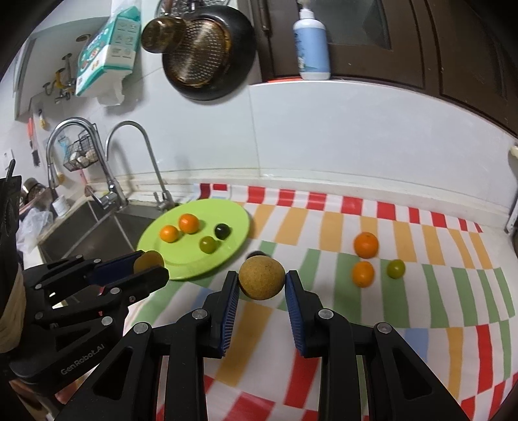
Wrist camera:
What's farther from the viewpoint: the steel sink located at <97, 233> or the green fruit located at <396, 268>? The steel sink, I'd say.
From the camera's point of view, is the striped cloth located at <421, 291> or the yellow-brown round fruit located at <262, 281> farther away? It would be the striped cloth.
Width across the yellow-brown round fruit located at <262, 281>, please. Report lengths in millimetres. Close to 28 mm.
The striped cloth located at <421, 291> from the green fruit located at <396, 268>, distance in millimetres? It's about 57 mm.
